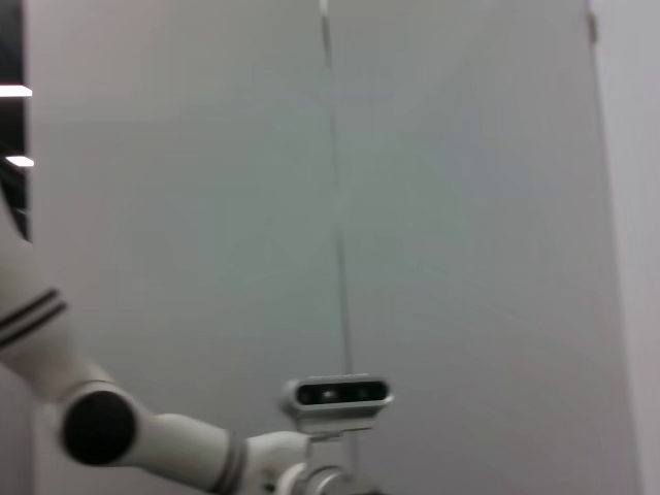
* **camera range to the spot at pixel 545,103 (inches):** 35.2
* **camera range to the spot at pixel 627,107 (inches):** 34.6
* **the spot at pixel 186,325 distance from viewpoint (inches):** 30.5
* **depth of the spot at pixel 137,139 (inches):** 31.4
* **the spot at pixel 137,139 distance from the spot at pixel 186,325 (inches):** 9.6
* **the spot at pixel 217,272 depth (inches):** 31.1
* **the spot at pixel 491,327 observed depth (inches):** 33.0
